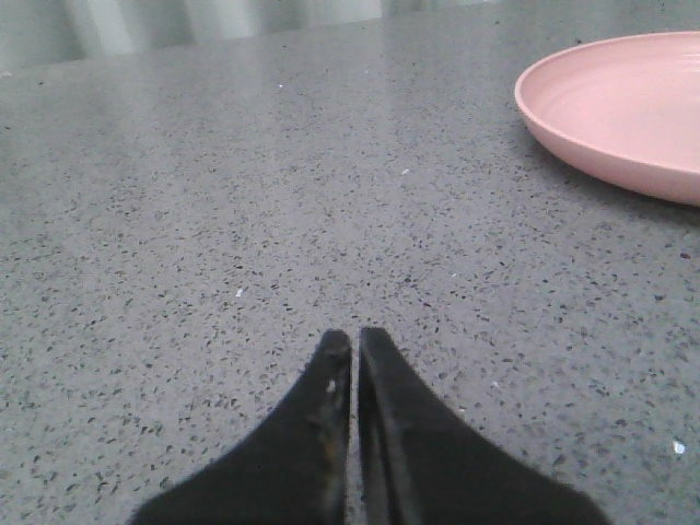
i need the depth for the spot at (501, 264)
224 mm
Let me know the depth of the spot at (156, 114).
433 mm
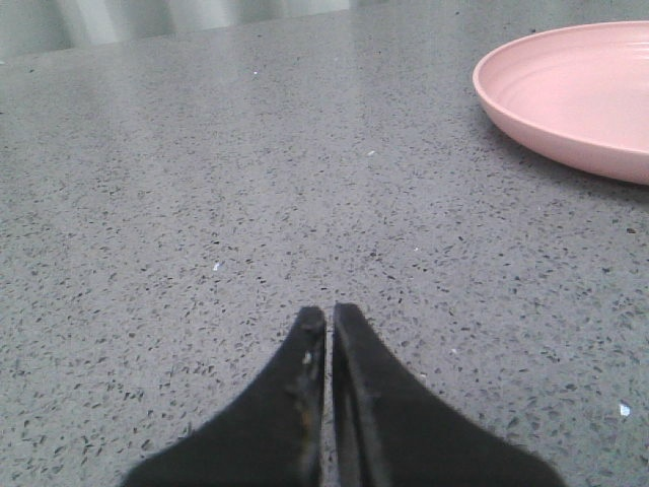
i need the depth for the spot at (92, 303)
216 mm
Let me know the depth of the spot at (360, 279).
209 mm
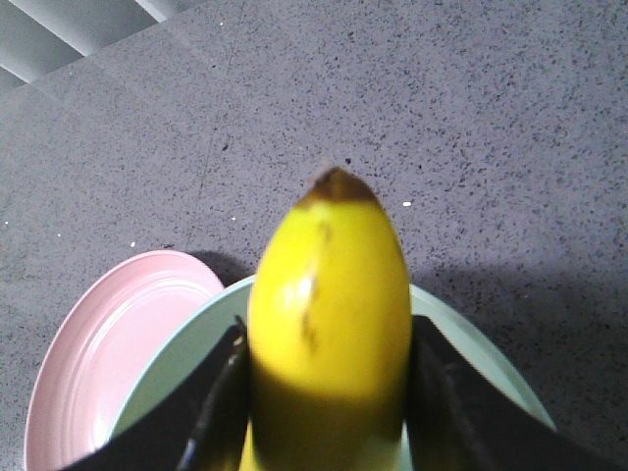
i need the depth for the spot at (91, 361)
388 mm
Let me know the depth of the spot at (214, 76).
479 mm
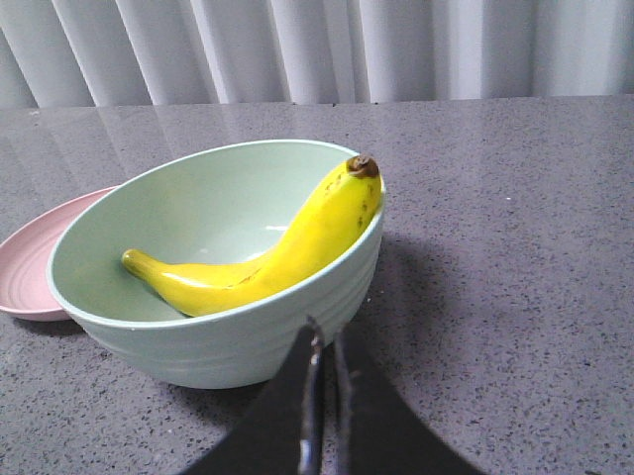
i need the depth for the spot at (199, 348)
223 mm
Let me know the depth of the spot at (5, 211).
595 mm
